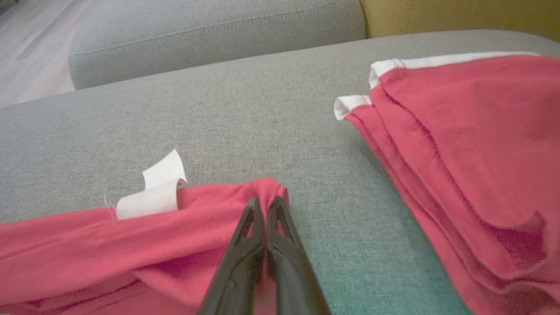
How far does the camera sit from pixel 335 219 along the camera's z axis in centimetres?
14.6

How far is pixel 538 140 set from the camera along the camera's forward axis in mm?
123

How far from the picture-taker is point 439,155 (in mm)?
121

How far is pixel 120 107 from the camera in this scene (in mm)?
248

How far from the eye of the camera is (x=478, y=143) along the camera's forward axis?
0.393ft

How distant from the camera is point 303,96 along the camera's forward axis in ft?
0.74

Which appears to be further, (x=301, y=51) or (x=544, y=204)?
(x=301, y=51)

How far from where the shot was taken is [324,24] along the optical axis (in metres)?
0.45

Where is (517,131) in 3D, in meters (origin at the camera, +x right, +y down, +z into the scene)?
(0.107, -0.011, 0.124)

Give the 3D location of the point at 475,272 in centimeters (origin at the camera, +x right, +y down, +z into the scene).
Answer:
(7.3, 4.3, 9.7)

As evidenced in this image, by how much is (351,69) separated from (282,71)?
6.3 centimetres

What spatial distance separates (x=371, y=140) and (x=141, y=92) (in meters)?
0.23

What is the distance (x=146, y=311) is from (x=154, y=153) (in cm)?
11.7

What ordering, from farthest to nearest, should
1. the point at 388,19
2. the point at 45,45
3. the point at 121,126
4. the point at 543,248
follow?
the point at 45,45 > the point at 388,19 > the point at 121,126 > the point at 543,248

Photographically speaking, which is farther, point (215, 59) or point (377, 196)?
point (215, 59)

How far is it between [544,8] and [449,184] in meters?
0.45

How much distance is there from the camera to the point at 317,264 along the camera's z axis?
0.429 feet

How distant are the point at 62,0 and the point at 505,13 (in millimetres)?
2670

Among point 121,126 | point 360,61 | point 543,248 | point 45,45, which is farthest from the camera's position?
point 45,45

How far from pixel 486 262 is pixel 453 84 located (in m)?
0.10

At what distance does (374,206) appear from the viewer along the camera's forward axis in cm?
14.9

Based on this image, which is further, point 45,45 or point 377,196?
point 45,45

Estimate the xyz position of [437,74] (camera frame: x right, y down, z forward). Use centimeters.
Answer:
(8.9, -4.7, 15.9)
